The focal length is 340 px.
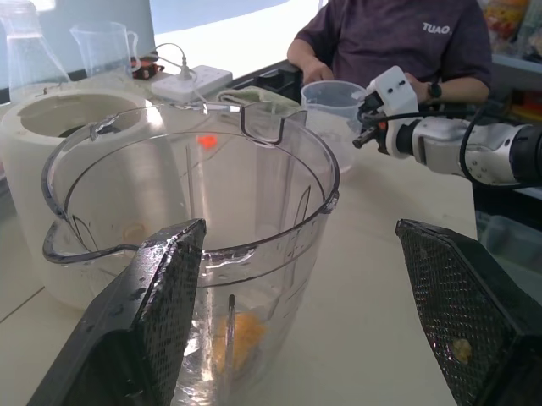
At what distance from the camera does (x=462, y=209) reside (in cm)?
45.5

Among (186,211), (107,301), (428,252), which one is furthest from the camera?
(186,211)

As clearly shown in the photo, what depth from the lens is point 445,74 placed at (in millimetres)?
1000

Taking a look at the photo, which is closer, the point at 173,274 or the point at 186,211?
the point at 173,274

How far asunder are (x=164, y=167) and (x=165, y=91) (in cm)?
47.4

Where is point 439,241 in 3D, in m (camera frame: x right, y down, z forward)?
(0.040, 0.009, 0.077)

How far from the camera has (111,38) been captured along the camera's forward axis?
62.4cm

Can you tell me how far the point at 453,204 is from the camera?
462mm

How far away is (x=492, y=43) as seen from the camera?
4.007 feet

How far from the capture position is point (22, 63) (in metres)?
0.52

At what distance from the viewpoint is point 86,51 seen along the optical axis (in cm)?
61.6

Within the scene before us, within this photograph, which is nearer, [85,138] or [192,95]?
[85,138]

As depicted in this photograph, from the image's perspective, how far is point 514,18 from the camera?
1.16 meters

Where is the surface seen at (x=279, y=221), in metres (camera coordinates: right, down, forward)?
(0.008, 0.011, 0.227)

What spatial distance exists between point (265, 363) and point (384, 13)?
40.45 inches

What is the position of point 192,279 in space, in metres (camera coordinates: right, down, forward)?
(-0.020, 0.020, 0.089)

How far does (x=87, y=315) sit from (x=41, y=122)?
24.9 centimetres

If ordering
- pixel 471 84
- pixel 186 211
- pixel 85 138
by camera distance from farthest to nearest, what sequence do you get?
pixel 471 84
pixel 186 211
pixel 85 138

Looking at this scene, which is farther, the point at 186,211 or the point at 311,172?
the point at 186,211

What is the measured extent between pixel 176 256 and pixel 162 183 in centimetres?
16.8

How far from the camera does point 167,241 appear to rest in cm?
7.8

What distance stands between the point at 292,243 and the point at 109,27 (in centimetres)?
70.2

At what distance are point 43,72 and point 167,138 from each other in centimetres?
46.5
